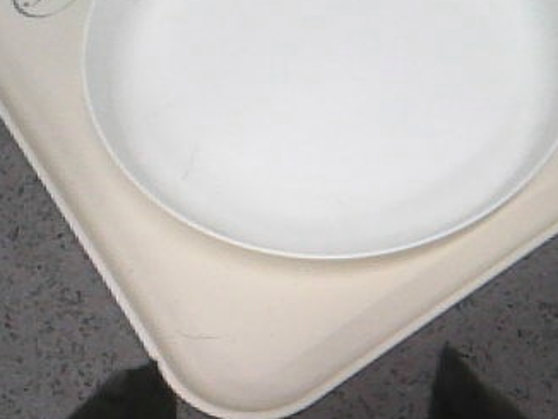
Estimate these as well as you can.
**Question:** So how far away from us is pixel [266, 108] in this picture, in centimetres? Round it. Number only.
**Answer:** 32

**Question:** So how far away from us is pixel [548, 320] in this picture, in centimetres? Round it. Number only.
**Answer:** 27

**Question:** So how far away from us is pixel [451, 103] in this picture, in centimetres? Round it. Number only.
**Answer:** 32

